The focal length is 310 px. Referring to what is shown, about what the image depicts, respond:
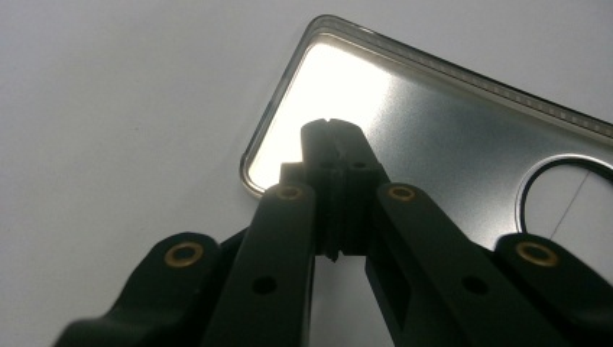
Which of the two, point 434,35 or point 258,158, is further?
point 434,35

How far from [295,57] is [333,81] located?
0.019 m

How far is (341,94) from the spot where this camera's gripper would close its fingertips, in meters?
0.036

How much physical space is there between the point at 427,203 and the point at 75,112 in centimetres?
12.7

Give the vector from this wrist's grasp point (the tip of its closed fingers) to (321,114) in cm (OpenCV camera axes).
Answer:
(0.1, -1.9, 1.8)

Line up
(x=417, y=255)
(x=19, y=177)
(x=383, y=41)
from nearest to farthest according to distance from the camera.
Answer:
(x=417, y=255) → (x=19, y=177) → (x=383, y=41)

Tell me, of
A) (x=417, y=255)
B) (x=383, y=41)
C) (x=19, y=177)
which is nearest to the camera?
(x=417, y=255)

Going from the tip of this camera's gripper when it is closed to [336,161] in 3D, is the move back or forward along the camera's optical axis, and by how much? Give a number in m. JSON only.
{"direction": "back", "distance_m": 0.023}

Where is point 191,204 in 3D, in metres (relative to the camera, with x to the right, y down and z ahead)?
(-0.041, 0.011, 0.113)

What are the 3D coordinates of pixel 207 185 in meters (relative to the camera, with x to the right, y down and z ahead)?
(-0.036, 0.004, 0.115)

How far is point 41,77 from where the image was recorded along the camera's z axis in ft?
0.391

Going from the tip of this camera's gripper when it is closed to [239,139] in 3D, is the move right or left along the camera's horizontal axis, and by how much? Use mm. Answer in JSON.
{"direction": "left", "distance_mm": 30}

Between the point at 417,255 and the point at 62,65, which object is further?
the point at 62,65

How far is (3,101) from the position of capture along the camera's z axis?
0.116m

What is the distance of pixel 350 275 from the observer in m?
0.112

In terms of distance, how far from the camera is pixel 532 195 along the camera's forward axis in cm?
12.5

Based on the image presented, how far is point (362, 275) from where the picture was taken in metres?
0.112

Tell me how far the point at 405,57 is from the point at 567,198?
8.8 cm

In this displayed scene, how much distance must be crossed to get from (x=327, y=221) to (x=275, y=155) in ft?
0.150

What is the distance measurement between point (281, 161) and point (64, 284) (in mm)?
83

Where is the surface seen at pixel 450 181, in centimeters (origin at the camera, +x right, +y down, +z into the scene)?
(5.7, 0.3, 12.4)

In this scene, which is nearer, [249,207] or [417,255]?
[417,255]

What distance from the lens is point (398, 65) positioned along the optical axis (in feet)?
0.442

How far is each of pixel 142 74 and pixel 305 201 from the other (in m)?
0.094

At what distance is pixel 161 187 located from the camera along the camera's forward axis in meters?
0.113

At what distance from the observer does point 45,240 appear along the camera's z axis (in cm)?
10.5

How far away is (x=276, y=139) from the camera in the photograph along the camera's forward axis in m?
0.122
